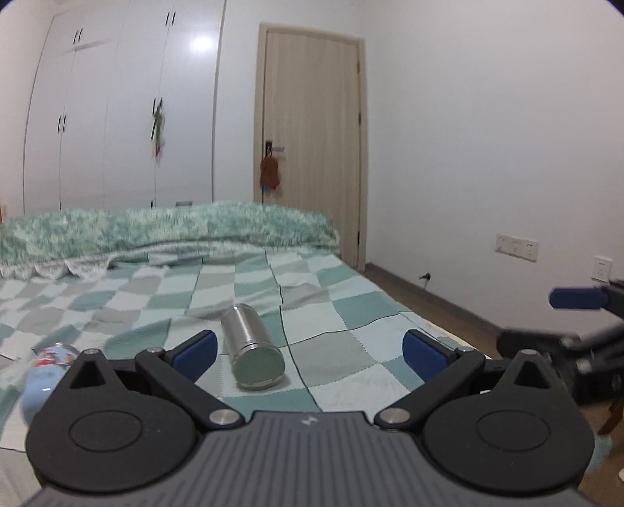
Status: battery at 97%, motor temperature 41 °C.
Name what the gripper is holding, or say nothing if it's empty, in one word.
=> Nothing
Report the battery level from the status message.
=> 97%
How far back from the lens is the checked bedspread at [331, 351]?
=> roughly 0.40 meters
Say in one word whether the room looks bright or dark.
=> Bright
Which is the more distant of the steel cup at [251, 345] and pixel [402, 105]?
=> pixel [402, 105]
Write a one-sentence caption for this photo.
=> A robot gripper faces a bed with a checked cover and a silver metal cup lying on it.
